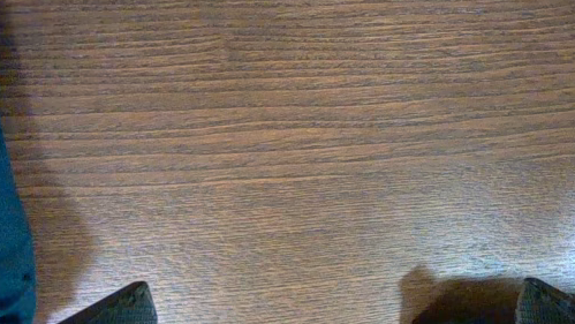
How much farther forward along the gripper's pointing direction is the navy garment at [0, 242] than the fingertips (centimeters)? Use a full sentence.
Along the tool axis, the navy garment at [0, 242] sits beyond the tool tip by 4.7 cm.
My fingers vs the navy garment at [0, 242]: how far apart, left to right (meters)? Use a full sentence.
The sideways correction needed to align the end effector with the navy garment at [0, 242] is 0.133 m left.
